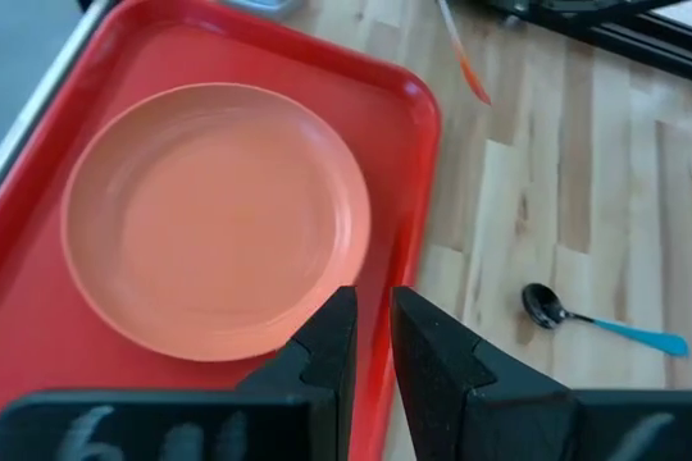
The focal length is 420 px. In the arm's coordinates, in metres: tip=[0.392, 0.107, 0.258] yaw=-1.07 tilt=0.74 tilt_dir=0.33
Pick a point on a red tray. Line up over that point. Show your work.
Red tray: pixel (19, 341)
Going straight down, the gripper lands at: (305, 371)
Error right in the image ≈ -0.225 m
Error up in the image ≈ 0.018 m
Image right, in the arm's axes = (cos(yaw), sin(yaw)) = (cos(-1.07), sin(-1.07)) = (0.480, -0.877)
Image up, in the arm's axes = (-sin(yaw), cos(yaw)) = (0.877, 0.480)
Move = error right × image right + error up × image up = -0.225 × (0.480, -0.877) + 0.018 × (0.877, 0.480) = (-0.092, 0.206) m
Target = tip + move = (0.392, 0.107) + (-0.092, 0.206) = (0.300, 0.313) m
Distance to move = √((-0.092)² + 0.206²) = 0.226 m
Lined up to begin with (within 0.02 m)? 0.226 ≥ 0.02, so no
